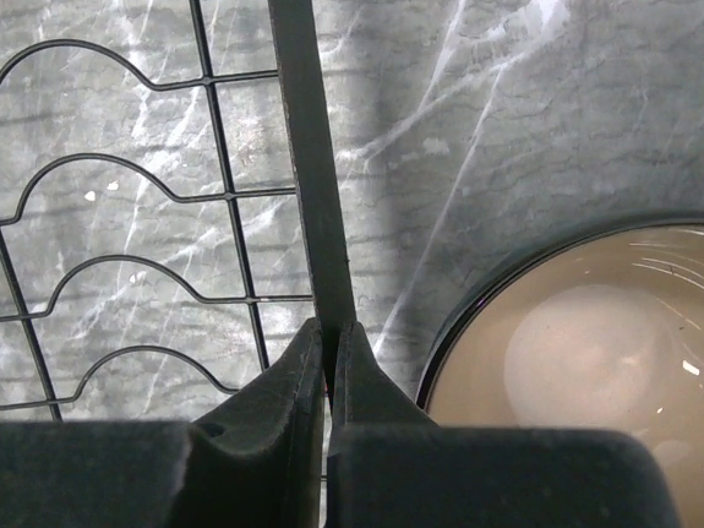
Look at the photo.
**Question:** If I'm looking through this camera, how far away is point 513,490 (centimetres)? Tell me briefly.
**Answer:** The range from the camera to point 513,490 is 3.1 cm.

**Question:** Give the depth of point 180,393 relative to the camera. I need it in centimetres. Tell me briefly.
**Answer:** Point 180,393 appears at a camera distance of 22.3 cm.

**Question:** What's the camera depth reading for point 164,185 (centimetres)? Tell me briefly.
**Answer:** The depth of point 164,185 is 19.9 cm.

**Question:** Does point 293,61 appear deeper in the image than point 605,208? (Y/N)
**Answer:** N.

